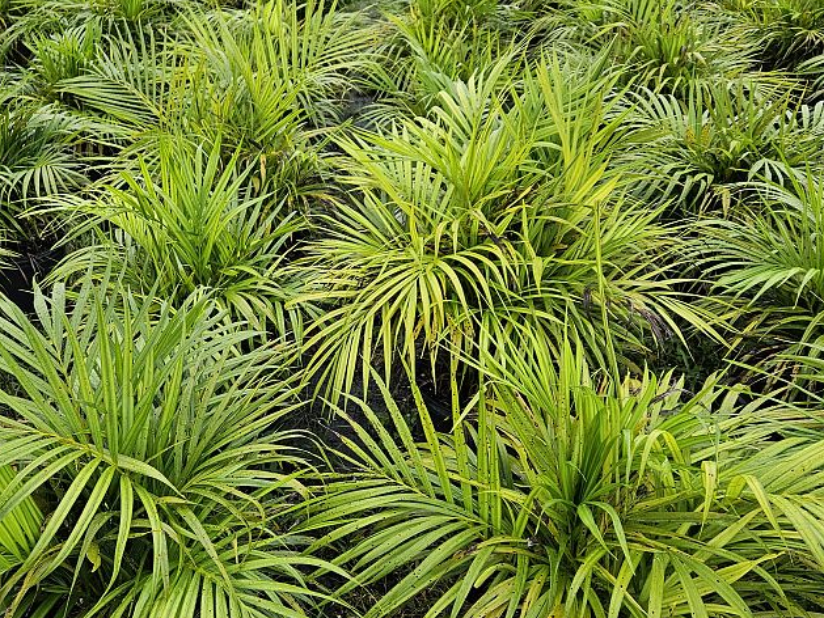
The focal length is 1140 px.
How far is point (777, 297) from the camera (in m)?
2.385
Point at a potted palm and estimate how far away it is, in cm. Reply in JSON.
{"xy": [485, 236], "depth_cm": 239.5}
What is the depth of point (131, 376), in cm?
181.1
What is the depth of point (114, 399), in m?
1.746
